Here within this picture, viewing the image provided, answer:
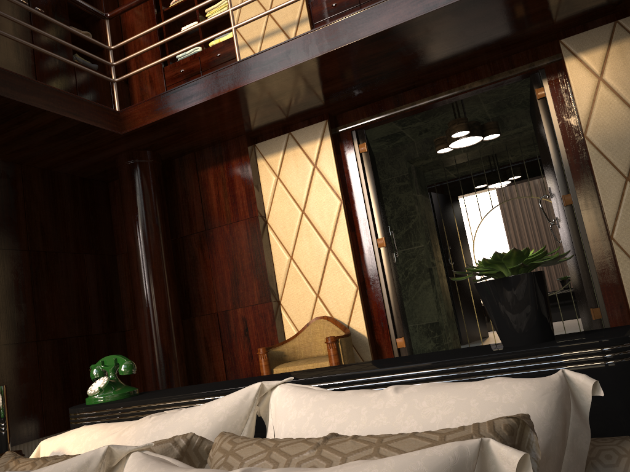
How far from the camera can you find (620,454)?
2.71ft

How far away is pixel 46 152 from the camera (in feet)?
12.0

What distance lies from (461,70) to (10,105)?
2.66 metres

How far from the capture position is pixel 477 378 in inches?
42.8

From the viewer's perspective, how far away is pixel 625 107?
9.80ft

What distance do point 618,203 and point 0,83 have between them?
334 cm

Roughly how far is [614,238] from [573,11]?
1256mm

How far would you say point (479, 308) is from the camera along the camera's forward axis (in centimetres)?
508

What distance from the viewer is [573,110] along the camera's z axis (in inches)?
127

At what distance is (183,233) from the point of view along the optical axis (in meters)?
4.10

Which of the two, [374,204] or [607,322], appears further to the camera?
[374,204]

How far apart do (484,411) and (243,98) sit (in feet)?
9.35

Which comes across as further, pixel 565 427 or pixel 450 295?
pixel 450 295

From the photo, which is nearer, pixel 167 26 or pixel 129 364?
pixel 129 364

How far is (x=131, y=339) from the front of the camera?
4246 millimetres

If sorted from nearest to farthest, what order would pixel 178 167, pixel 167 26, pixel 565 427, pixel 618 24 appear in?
pixel 565 427 → pixel 618 24 → pixel 178 167 → pixel 167 26

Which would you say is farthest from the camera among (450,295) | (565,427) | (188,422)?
(450,295)

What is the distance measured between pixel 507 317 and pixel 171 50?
4216 mm

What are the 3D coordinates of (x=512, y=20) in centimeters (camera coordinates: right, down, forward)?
(107, -117, 296)

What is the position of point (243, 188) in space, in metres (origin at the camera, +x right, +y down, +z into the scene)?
(-0.51, -0.34, 3.91)

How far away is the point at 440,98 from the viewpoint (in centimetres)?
355

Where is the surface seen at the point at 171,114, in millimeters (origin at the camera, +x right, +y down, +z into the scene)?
(-889, -759, 3392)

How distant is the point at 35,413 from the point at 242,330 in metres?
1.39
